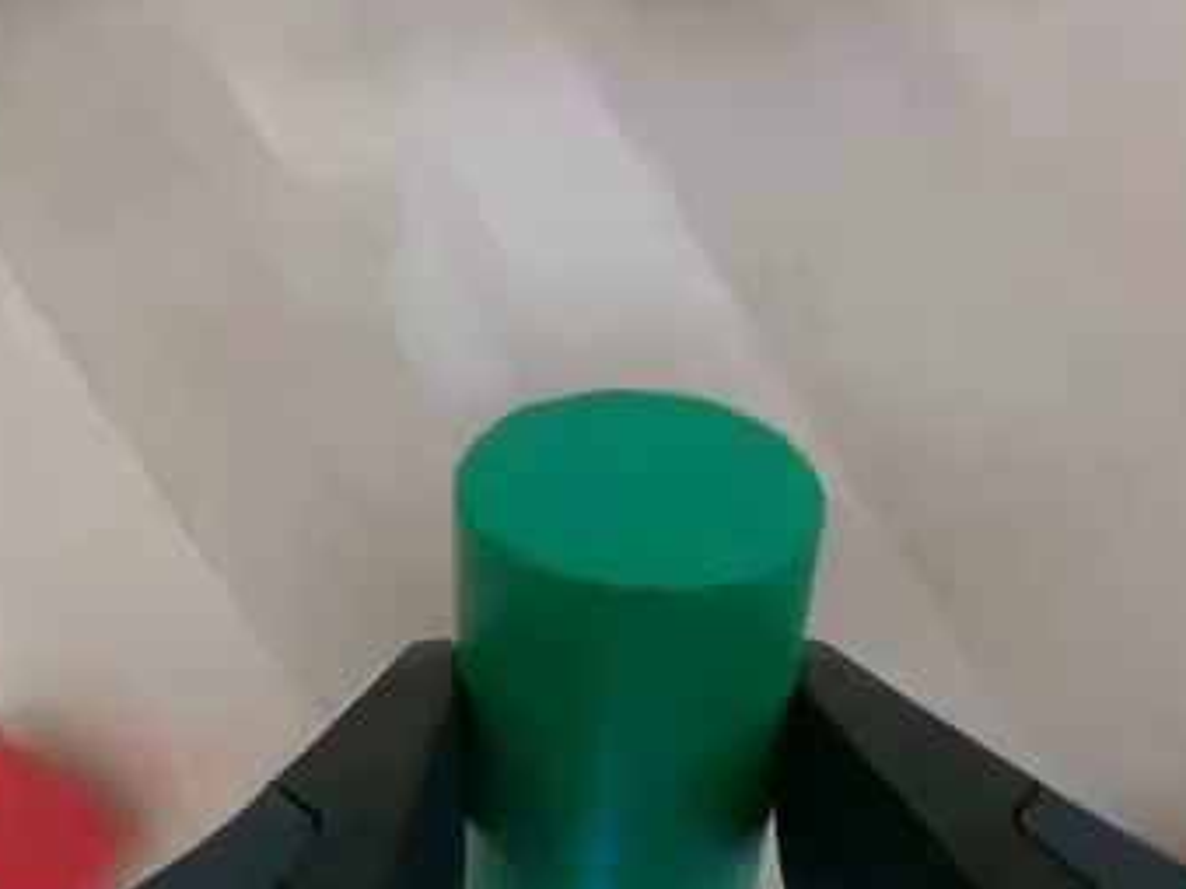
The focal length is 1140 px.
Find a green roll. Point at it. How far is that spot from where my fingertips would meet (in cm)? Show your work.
Where the fingertips would meet: pixel (620, 688), depth ≈ 10.9 cm
Green roll: pixel (634, 502), depth ≈ 8.6 cm
Ahead = object depth - fingertip depth = 8.6 - 10.9 = -2.3 cm
Right of the fingertips ≈ -0.1 cm
Down from the fingertips ≈ -1.8 cm
Straight-line distance = √(ahead² + right² + down²) = √((-2.3)² + (-0.1)² + (-1.8)²) = 2.9 cm
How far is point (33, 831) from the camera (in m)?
0.17
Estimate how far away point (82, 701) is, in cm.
19.3
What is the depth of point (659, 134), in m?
0.18
